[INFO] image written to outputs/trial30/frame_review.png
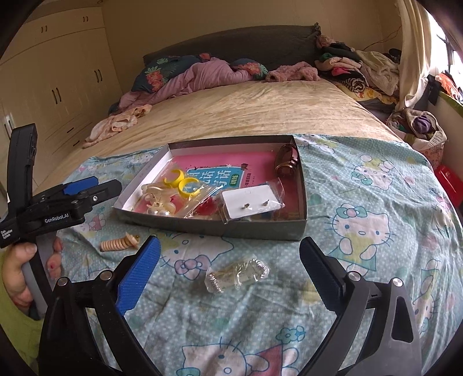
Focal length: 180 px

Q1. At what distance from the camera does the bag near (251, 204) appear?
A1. Roughly 7.9 in.

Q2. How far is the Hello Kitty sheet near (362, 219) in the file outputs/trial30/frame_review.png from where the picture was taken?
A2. Approximately 7.6 in.

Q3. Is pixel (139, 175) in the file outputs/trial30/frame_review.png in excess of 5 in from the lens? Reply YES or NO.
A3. YES.

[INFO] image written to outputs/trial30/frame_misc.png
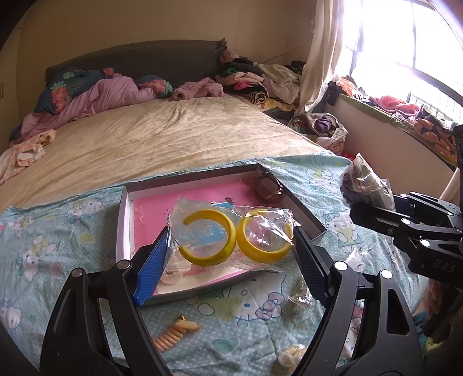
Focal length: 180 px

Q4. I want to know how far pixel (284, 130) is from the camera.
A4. 30.1 in or so.

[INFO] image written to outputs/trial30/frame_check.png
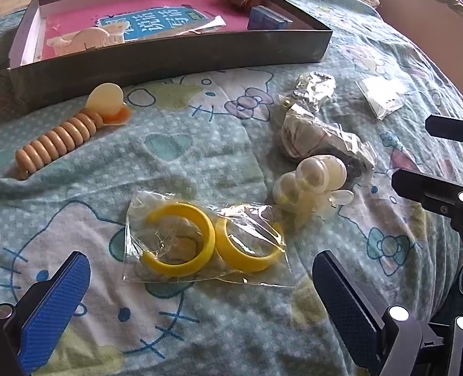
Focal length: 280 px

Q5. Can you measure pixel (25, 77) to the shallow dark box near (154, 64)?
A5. approx 3.8 in

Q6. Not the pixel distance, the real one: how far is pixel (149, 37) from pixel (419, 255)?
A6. Approximately 12.0 in.

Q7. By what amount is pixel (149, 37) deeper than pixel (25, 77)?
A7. Pixel (149, 37) is farther by 4.0 in.

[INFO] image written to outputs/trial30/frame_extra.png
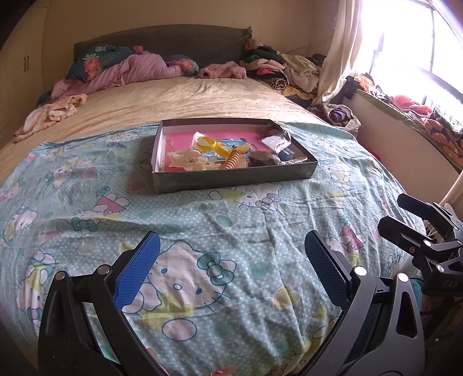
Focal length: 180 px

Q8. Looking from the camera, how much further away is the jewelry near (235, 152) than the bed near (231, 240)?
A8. It's 3.7 in farther away.

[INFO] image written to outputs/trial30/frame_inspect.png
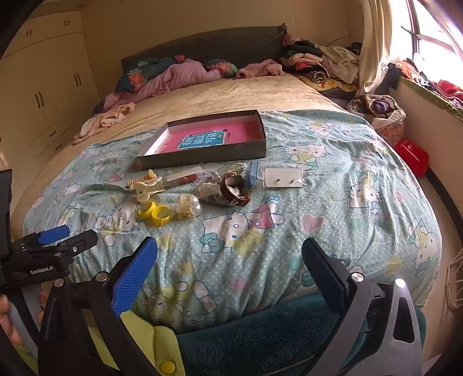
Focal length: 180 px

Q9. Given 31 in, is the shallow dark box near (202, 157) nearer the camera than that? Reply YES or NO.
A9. YES.

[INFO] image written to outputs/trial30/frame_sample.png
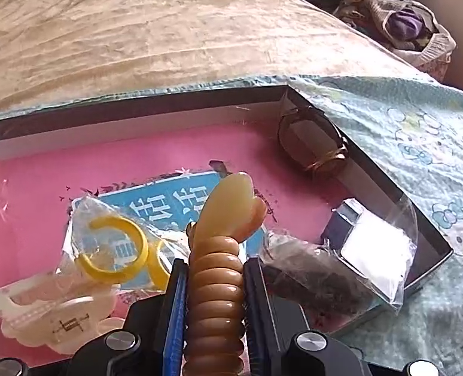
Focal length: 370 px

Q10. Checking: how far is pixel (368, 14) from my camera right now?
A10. That's 55.0 in.

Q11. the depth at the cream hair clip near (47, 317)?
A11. About 5.9 in from the camera.

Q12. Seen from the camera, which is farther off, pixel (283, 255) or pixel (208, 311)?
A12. Pixel (283, 255) sits farther back.

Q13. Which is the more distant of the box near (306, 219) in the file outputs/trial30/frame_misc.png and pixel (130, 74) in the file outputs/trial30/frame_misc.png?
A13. Pixel (130, 74) in the file outputs/trial30/frame_misc.png.

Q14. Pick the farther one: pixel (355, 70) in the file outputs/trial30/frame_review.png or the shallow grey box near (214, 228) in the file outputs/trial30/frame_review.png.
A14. It would be pixel (355, 70) in the file outputs/trial30/frame_review.png.

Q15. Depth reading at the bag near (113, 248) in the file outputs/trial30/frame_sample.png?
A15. Close to 7.0 in.

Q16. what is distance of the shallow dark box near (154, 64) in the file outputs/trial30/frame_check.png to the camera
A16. 7.3 in.

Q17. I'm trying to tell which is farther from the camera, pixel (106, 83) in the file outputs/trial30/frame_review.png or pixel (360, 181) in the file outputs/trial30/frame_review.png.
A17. The more distant is pixel (106, 83) in the file outputs/trial30/frame_review.png.

